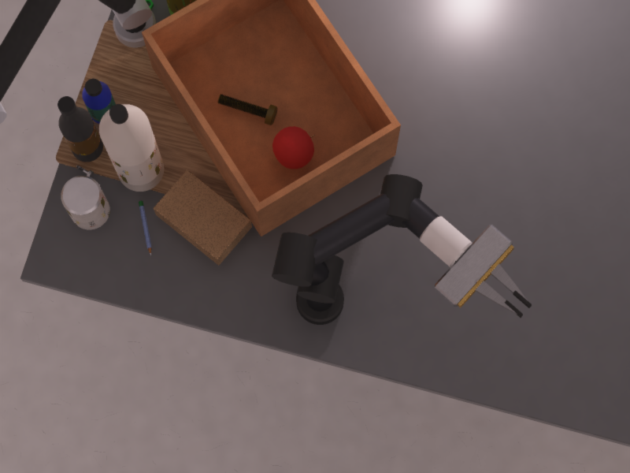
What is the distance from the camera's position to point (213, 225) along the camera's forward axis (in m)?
2.528

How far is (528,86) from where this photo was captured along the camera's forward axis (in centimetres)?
265.3

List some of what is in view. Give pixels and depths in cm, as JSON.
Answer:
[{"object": "box", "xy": [202, 217], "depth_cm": 253.3}]

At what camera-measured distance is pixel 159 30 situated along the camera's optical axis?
2503 mm

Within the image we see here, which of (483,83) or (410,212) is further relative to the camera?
(483,83)

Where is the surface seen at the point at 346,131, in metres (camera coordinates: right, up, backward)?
(0.059, 0.200, -2.624)

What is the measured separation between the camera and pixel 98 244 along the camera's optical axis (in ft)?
8.437

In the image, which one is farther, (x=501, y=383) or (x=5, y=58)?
(x=501, y=383)

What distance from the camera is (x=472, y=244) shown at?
2.282 metres

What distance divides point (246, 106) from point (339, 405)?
3.388 feet

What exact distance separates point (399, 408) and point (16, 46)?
4.841ft

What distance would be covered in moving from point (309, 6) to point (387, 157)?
1.035 ft

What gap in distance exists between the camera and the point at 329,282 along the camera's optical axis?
232.1 cm

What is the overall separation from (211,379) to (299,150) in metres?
1.027

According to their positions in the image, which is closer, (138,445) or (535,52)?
(535,52)

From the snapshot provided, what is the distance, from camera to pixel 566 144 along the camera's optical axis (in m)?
2.623

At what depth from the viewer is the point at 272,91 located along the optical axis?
2.645 metres

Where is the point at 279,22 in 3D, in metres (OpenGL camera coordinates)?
(-0.070, 0.416, -2.682)
